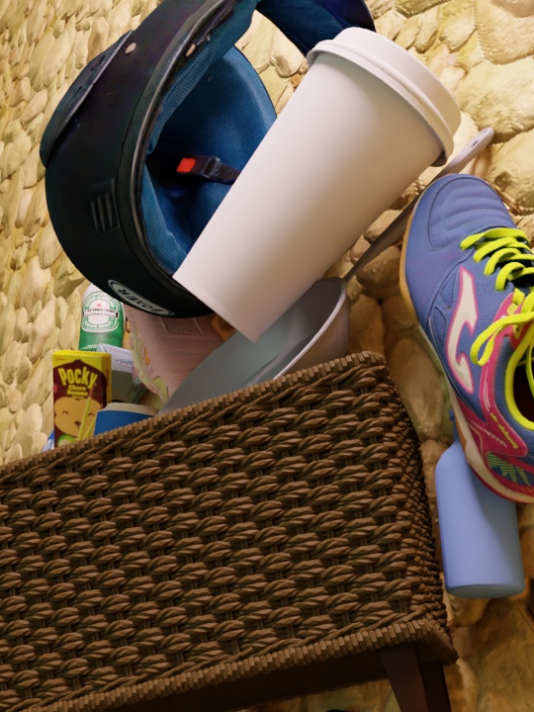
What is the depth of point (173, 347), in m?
0.837
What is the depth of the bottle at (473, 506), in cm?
59.0
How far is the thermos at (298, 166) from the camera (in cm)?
68.4
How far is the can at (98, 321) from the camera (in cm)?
109.1
